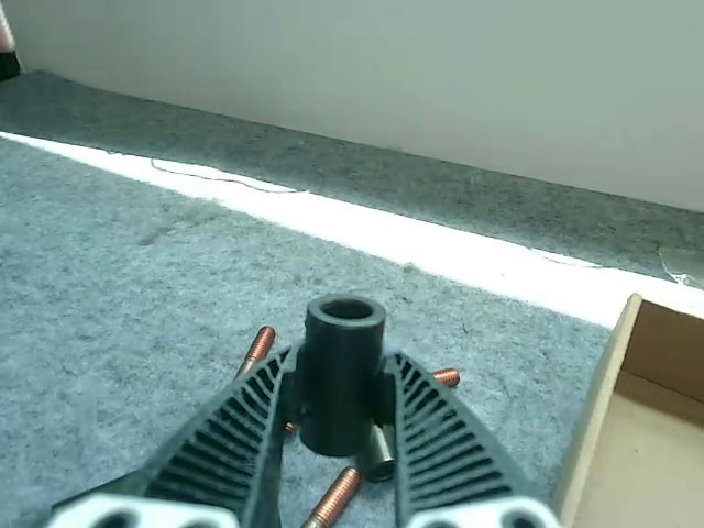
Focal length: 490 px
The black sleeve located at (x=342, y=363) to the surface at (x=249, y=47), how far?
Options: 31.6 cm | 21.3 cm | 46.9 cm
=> 46.9 cm
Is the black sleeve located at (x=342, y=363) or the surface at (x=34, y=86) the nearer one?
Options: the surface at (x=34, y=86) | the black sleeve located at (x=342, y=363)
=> the black sleeve located at (x=342, y=363)
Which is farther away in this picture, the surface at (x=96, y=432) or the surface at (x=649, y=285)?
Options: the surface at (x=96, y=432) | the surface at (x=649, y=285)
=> the surface at (x=649, y=285)
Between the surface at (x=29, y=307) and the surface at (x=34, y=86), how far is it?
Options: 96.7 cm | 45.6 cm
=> 45.6 cm
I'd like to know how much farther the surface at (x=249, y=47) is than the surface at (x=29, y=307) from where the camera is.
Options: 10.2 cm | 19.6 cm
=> 19.6 cm
